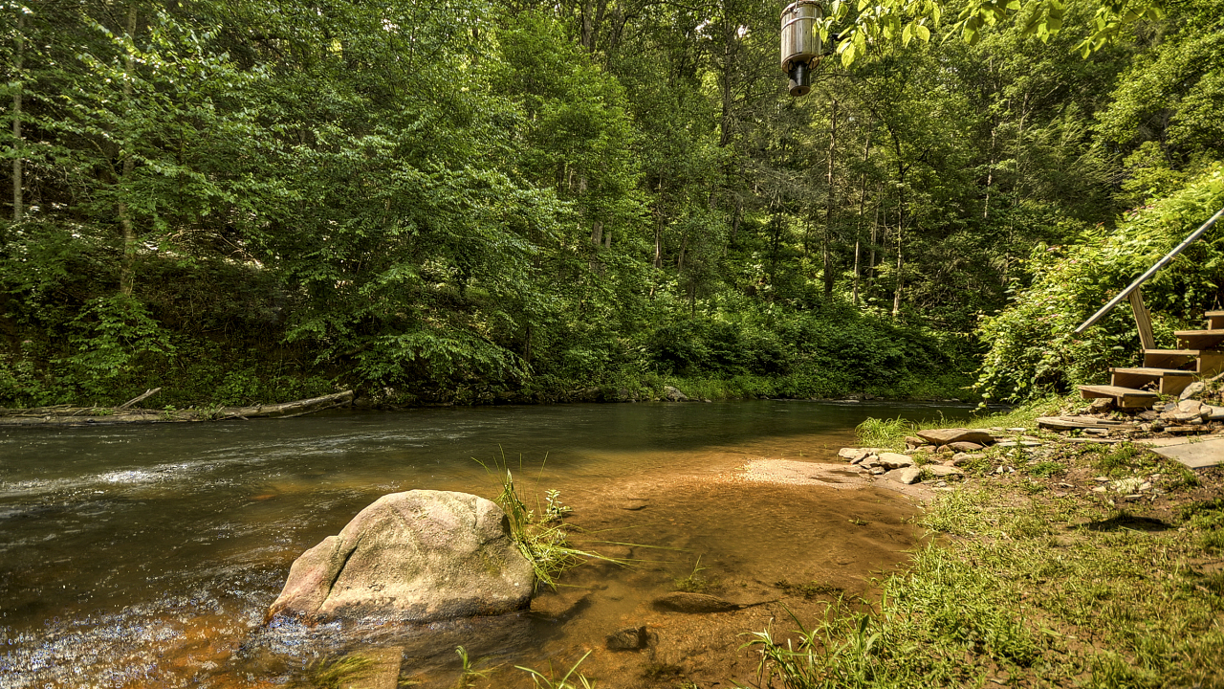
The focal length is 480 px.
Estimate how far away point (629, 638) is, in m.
2.494
